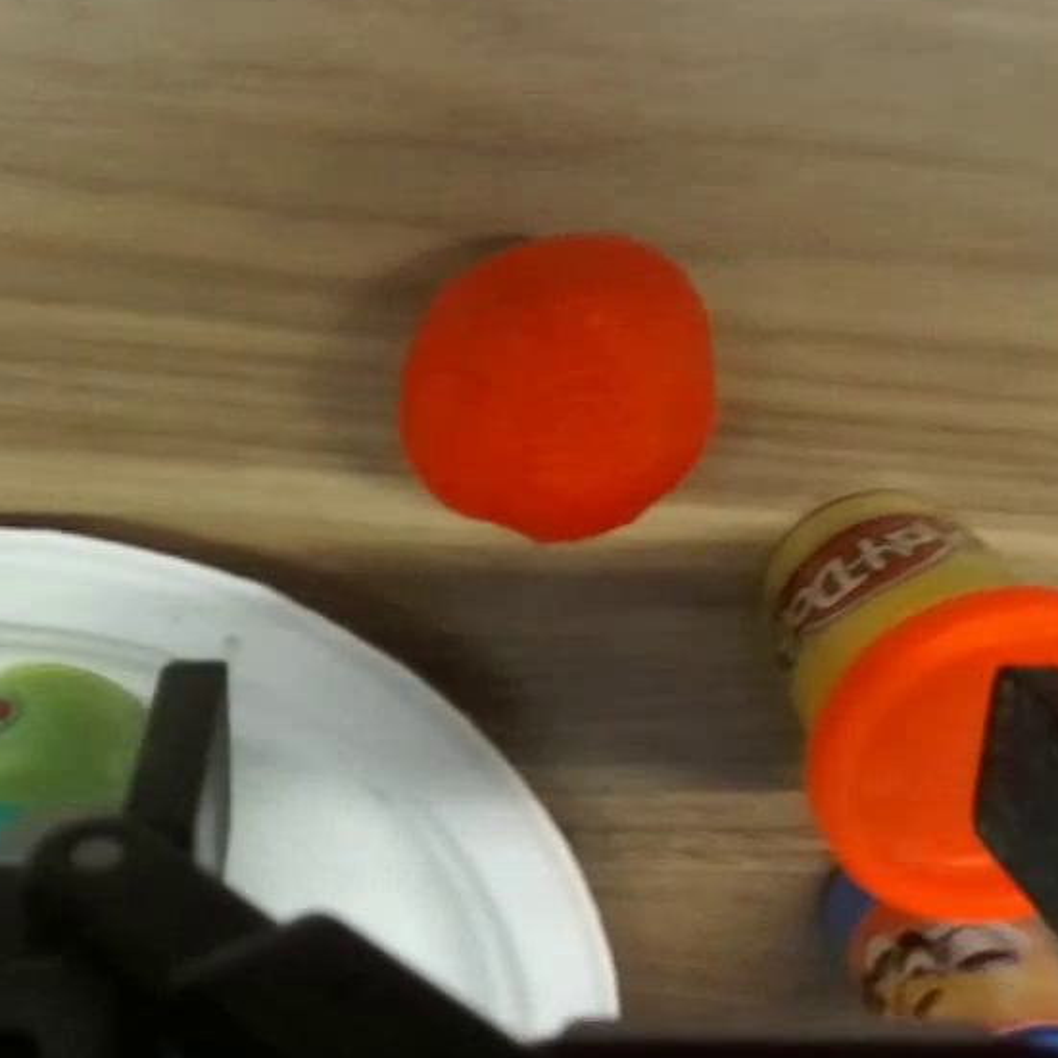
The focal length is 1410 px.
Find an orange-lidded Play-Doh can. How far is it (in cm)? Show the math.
Pixel: (905, 617)
Endpoints: (815, 809), (1052, 588)
Apparent span = √((1052 - 815)² + (809 - 588)²) = 324 px
Physical span ≈ 4.5 cm
Depth = focal length × physical span / apparent span = 1410 × 4.5 / 324 = 19.6 cm
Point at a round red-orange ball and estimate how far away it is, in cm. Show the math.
Pixel: (555, 390)
Endpoints: (402, 387), (713, 387)
Apparent span = 713 - 402 = 311 px
Physical span ≈ 4.2 cm
Depth = focal length × physical span / apparent span = 1410 × 4.2 / 311 = 19.0 cm
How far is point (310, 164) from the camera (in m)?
0.21
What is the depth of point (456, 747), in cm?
23.2
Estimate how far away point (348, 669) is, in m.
0.23
